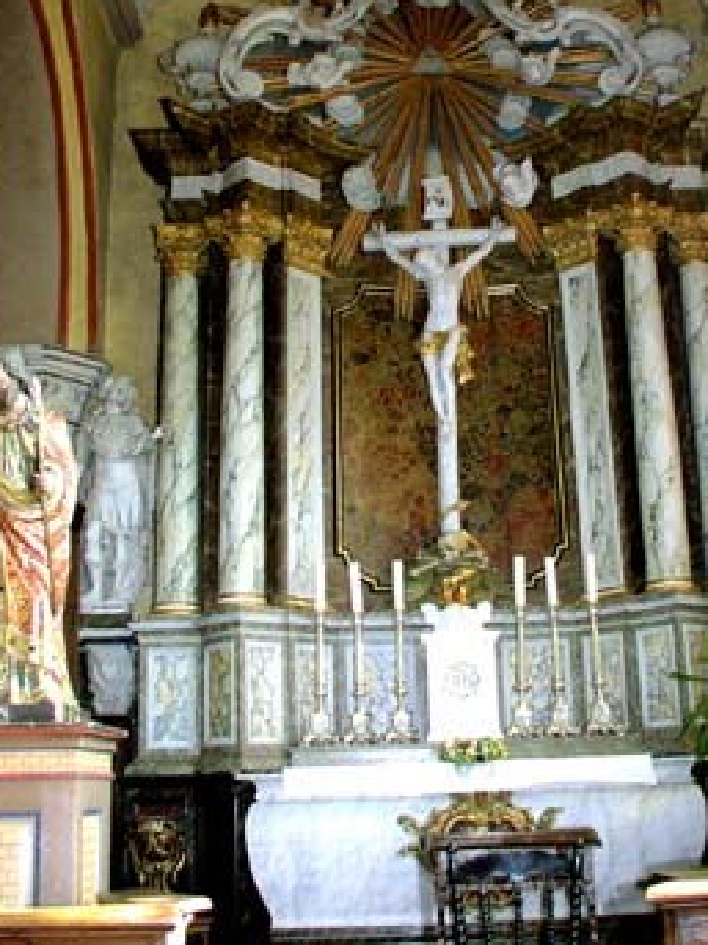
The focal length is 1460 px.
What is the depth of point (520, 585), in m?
7.562
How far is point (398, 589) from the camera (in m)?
7.582
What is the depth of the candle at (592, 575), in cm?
766.0
